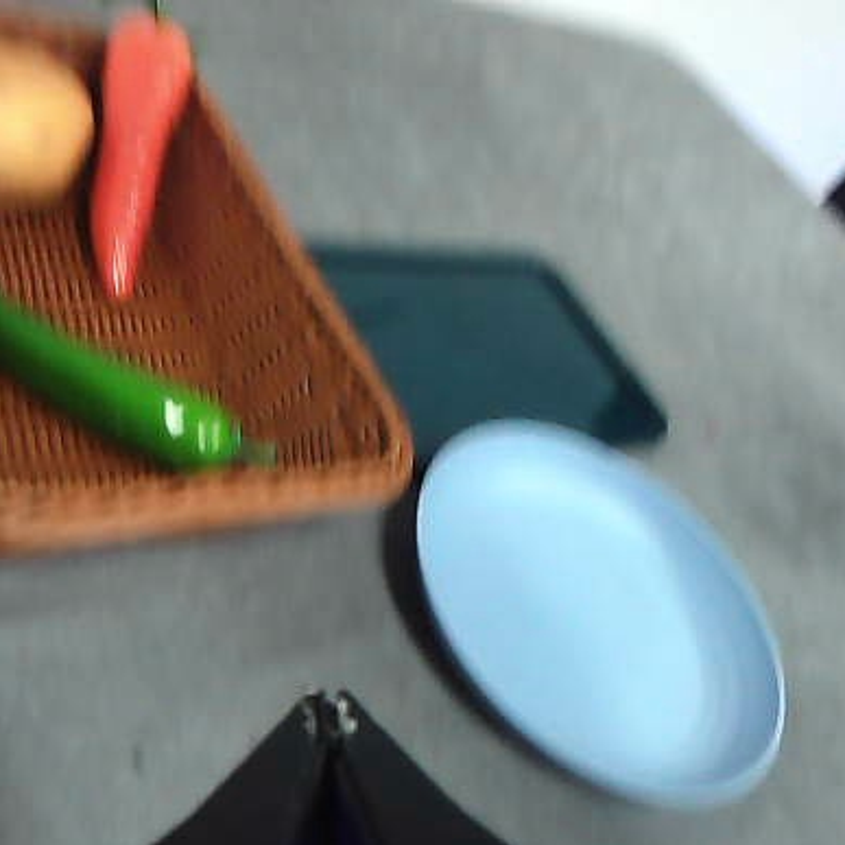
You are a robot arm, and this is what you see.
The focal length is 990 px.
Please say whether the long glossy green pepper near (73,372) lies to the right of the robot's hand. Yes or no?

No

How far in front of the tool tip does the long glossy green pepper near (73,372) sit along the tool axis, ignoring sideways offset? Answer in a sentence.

It's 0.256 m.

